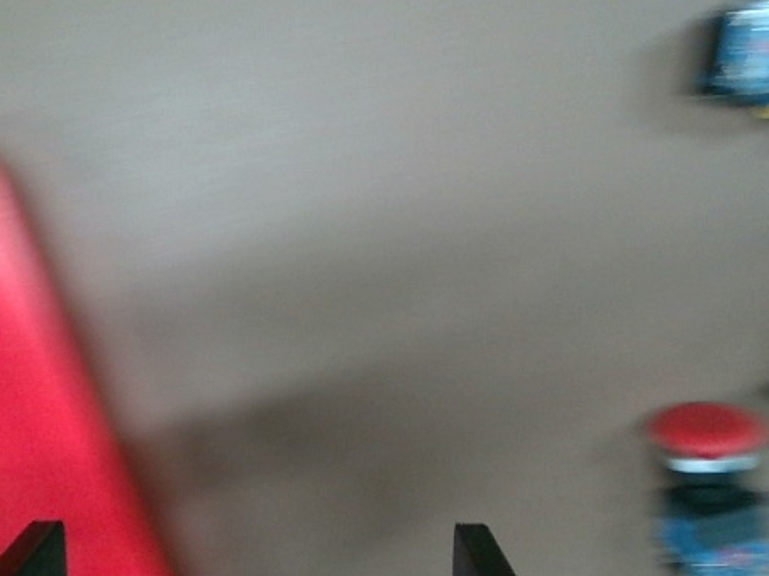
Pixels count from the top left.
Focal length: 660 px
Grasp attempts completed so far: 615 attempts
How far should I advance the hand so its fingertips are level with the red-capped button @ (708,468)? (in millimeters) -> 110
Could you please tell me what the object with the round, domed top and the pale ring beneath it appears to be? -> It appears to be a red push button with a mushroom-shaped cap.
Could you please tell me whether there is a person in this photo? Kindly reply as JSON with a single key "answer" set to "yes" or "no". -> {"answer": "no"}
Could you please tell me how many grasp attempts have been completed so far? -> So far, 615 grasp attempts have been completed.
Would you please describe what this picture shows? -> A blurry view from a gripper camera shows a plain greyish surface with a few brightly coloured objects around the edges and dark gripper tips at the bottom.
Looking at the gripper, is the red-capped button @ (708,468) off to its left or its right? -> right
